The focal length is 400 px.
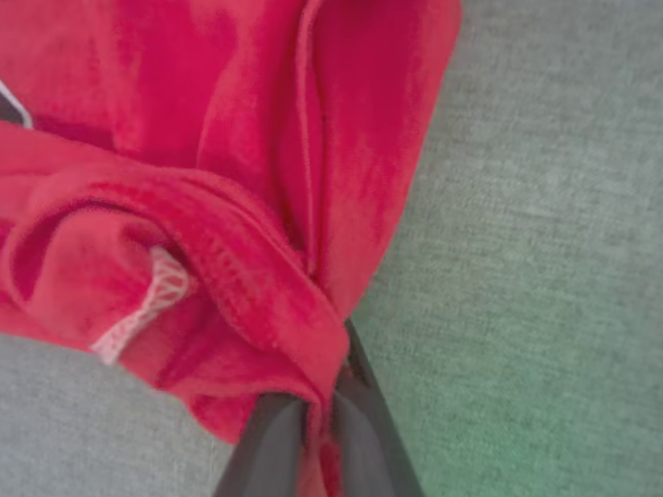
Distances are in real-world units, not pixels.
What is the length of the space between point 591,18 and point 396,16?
45 millimetres

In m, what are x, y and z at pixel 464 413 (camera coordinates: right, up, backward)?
(0.033, -0.041, -0.097)

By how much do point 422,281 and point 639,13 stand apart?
0.253 ft

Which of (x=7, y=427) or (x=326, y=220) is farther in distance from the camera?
(x=7, y=427)

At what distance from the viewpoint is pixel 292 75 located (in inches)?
3.53

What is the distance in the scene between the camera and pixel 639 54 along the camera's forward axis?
88 mm

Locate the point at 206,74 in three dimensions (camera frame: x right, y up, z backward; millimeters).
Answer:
(-31, 43, -97)

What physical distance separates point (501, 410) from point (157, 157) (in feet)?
0.349

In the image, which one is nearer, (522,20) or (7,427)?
(522,20)

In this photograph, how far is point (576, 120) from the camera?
9.1 centimetres

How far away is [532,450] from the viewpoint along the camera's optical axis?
0.095 metres

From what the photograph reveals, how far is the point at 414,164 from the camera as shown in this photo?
0.092 m

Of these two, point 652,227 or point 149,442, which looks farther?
point 149,442

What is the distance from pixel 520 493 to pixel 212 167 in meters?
0.109

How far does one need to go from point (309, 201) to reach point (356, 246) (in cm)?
1.4

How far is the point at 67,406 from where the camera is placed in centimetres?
12.2

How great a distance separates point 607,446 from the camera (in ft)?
0.301

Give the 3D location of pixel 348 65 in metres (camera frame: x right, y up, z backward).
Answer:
(0.004, 0.040, -0.087)

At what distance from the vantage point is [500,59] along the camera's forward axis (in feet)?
0.305

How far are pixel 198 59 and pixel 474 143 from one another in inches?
2.76

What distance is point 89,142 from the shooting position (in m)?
0.106
